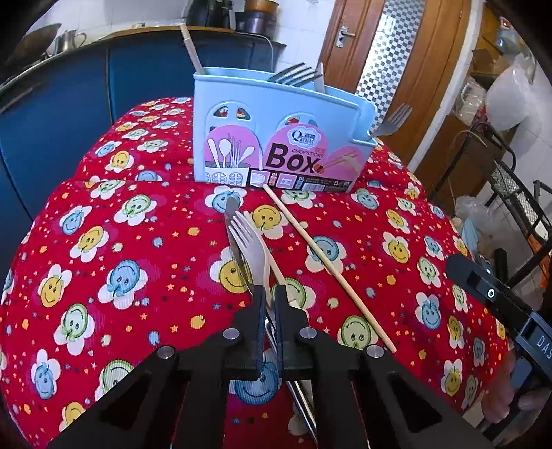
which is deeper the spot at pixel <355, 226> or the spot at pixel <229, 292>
the spot at pixel <355, 226>
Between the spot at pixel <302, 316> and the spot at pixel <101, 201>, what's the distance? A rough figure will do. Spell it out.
twenty-one centimetres
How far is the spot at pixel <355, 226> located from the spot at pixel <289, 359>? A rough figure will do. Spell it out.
sixteen centimetres
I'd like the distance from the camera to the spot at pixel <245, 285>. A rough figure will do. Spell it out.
fourteen centimetres
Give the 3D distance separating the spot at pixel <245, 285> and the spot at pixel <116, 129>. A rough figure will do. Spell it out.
thirty-four centimetres
